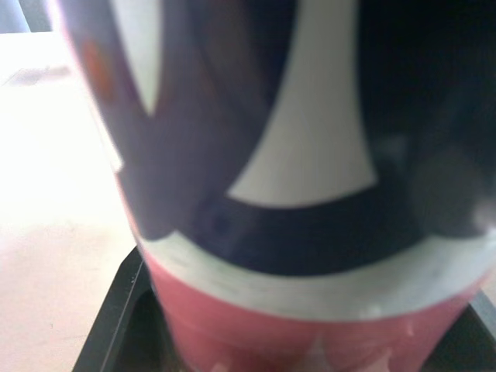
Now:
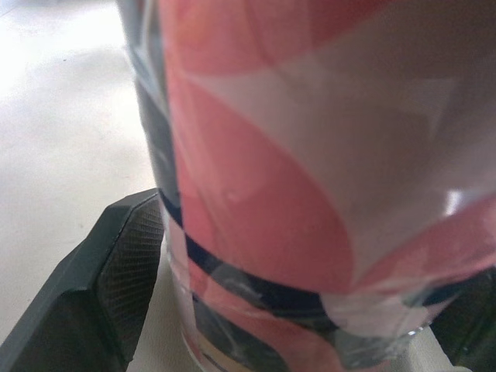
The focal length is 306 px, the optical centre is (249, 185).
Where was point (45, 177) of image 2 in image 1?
[25, 275]
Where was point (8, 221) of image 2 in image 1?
out of view
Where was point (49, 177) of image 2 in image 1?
[29, 274]
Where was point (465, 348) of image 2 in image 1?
out of view
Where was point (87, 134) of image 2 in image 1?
[64, 221]
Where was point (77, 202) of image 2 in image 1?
[55, 301]
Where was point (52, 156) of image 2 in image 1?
[31, 250]
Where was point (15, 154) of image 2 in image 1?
out of view
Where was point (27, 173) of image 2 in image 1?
[7, 271]
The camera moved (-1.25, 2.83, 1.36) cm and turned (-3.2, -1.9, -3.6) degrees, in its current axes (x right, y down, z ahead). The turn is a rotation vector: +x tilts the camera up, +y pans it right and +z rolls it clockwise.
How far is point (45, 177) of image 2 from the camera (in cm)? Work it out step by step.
In image 1: (25, 275)
Lens distortion: small
With the camera's turn undone = (25, 275) rotated by (3.2, 1.9, 3.6) degrees = (39, 242)
Parallax in y = 242 − 177 = 65 px
Pixels from centre = 242 − 185 = 57 px
Depth = (focal length × move down − pixels from centre × move ahead) / parallax = (306 × 2.83 − 57 × 1.36) / 65 = (865.98 − 77.52) / 65 = 788.46 / 65 = 12.1 cm
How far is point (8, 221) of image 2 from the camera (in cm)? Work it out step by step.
In image 1: out of view, so can't triangulate
Depth by eye ≈ 10.3 cm
